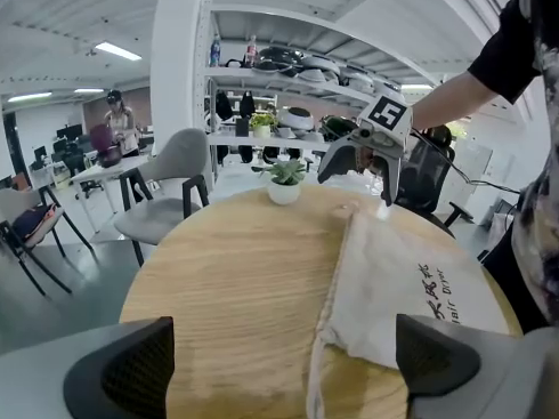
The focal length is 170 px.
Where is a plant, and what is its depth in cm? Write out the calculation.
Position in the image: (285, 174)
Opposite edges: (275, 183), (297, 161)
Size in pixels = sqrt((297 - 275)^2 + (183 - 161)^2) = 31 px
Physical size ≈ 5.5 cm
Depth = focal length * physical size / size in pixels = 170 * 5.5 / 31 = 30.2 cm
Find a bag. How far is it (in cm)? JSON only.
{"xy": [387, 273], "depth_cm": 20.3}
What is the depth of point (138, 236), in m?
0.582
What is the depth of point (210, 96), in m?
1.179
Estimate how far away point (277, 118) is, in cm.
119.9
